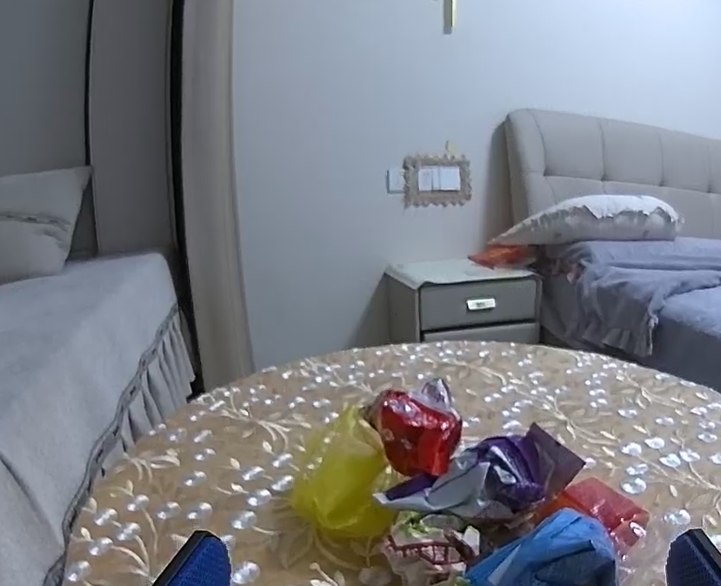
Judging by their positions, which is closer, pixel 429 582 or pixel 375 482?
pixel 429 582

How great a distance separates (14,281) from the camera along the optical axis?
1.22 meters

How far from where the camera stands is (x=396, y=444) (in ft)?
1.24

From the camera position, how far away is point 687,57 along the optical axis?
2.18m

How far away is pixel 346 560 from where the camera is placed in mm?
363

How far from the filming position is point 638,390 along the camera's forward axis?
62.5cm

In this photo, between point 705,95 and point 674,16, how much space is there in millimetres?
456

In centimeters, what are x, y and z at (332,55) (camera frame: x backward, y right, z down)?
(-188.5, -13.0, -90.0)

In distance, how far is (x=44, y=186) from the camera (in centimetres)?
135.5

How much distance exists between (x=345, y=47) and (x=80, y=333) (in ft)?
5.25

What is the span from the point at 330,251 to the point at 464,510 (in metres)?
1.76

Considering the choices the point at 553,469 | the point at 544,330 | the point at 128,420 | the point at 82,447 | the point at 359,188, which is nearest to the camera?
the point at 553,469

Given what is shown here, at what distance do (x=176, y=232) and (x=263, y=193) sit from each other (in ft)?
1.77

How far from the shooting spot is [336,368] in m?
0.75

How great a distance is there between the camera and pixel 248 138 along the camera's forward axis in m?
1.88

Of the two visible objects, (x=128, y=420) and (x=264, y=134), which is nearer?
(x=128, y=420)

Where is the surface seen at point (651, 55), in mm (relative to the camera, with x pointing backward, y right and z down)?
(-2141, 1325, -1226)

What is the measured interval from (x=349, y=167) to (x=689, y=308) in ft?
4.23

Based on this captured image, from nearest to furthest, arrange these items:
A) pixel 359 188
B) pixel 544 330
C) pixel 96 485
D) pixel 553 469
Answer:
pixel 553 469, pixel 96 485, pixel 544 330, pixel 359 188

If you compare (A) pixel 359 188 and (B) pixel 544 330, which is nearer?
(B) pixel 544 330

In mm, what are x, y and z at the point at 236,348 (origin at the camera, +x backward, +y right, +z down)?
(-1476, -349, 147)

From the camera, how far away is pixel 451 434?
1.202ft

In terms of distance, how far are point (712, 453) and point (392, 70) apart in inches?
72.05
